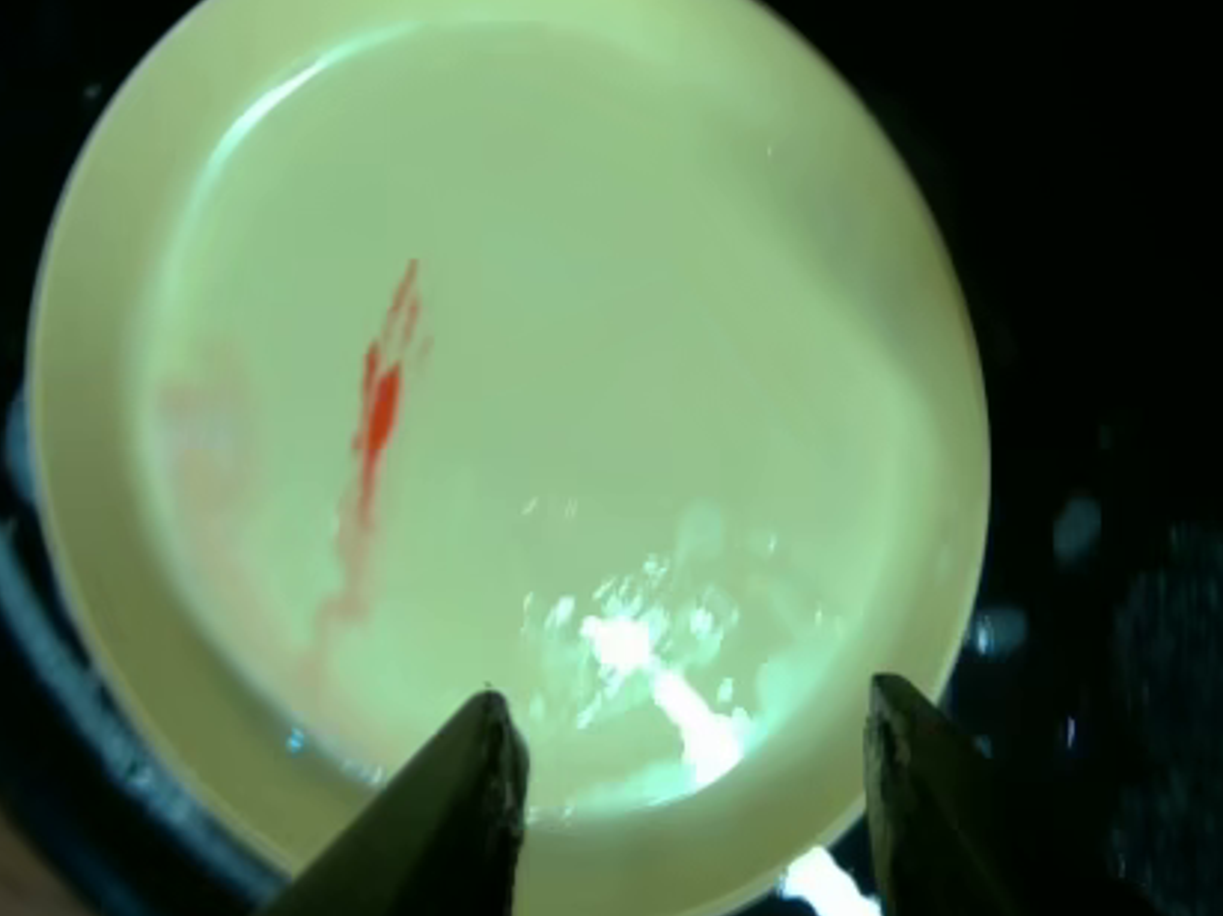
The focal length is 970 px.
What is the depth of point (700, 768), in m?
0.18
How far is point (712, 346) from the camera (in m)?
0.17
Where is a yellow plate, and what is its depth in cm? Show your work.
Location: (510, 388)
Endpoints: (43, 278), (979, 555)
Apparent size = sqrt((979 - 43)^2 + (555 - 278)^2) = 976 px
Real size ≈ 18.4 cm
Distance = focal length * real size / apparent size = 970 * 18.4 / 976 = 18.3 cm
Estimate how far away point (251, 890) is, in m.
0.22
